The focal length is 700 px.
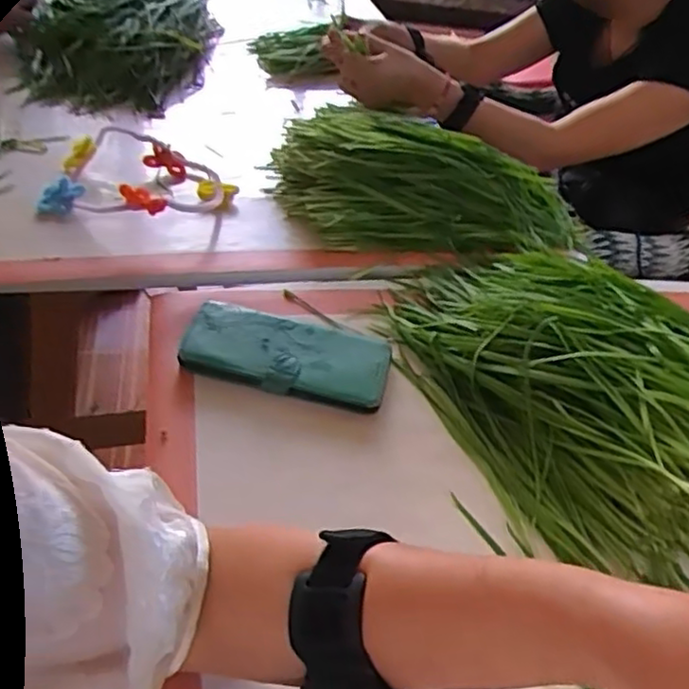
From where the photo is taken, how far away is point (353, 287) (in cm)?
65.5

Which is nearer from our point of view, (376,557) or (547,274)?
(376,557)

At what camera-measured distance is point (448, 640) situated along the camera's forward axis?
285mm

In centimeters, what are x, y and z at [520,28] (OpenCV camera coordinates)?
(27.3, -49.0, 108.0)

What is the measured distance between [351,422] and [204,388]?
0.118m

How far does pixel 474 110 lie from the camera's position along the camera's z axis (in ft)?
2.889

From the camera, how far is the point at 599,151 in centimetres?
96.8

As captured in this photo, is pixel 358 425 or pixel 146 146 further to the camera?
pixel 146 146

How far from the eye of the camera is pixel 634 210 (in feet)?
3.970

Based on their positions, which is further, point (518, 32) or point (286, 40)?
point (518, 32)

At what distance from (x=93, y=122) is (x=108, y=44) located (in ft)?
0.468

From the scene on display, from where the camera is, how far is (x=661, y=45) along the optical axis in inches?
39.29

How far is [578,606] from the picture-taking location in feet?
0.805

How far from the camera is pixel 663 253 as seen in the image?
100.9 centimetres

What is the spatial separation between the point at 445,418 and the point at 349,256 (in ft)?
0.701

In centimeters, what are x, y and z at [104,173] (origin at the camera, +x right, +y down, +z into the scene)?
(-24.9, -17.7, 72.2)

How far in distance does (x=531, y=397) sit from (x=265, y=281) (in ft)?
0.879

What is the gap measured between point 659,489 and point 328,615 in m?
0.269

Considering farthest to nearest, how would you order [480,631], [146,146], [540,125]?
[540,125], [146,146], [480,631]

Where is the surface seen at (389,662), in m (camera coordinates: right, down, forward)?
(0.019, 0.136, 0.297)

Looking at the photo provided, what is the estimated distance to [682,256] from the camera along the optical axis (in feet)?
3.362

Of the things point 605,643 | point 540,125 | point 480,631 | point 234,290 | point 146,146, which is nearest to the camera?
point 605,643

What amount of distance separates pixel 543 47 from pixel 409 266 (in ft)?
2.146
